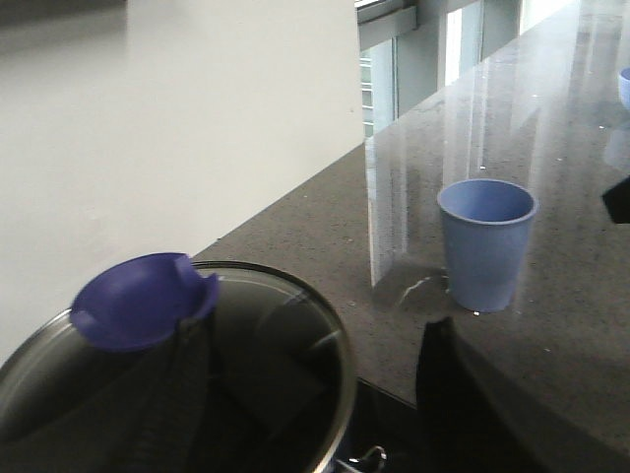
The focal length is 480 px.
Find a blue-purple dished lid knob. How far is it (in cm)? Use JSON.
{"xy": [130, 307], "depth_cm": 22.5}
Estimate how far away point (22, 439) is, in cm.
6.5
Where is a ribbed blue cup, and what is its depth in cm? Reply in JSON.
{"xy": [486, 212], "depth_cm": 46.1}
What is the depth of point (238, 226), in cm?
63.7
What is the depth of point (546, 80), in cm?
101.6
